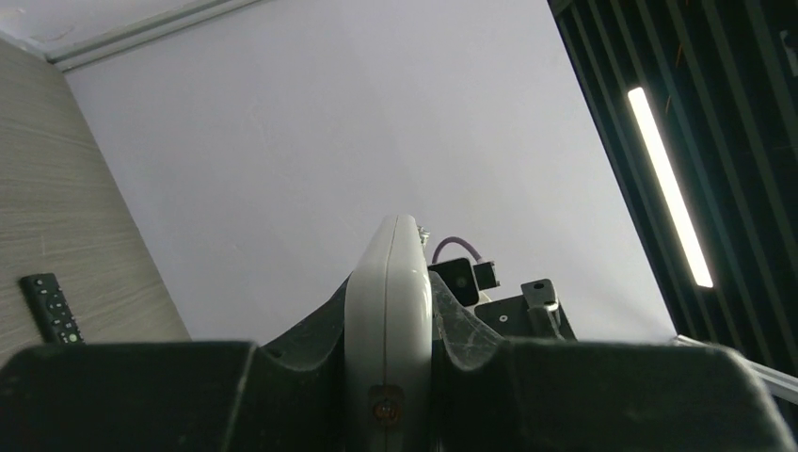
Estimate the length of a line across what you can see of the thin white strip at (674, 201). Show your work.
Real span ≈ 115.1 cm
Edges: (634, 88), (705, 286)
Span in the image = √((705 − 634)² + (286 − 88)²) = 210 px
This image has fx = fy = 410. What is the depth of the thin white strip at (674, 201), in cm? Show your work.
Distance from the camera = focal length × real span / span in the image = 410 × 115.1 / 210 = 224.7 cm
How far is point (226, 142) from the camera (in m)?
0.77
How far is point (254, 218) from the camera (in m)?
0.78
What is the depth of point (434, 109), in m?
0.83
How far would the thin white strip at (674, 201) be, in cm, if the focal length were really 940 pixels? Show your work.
Distance from the camera = focal length × real span / span in the image = 940 × 115.1 / 210 = 515.2 cm
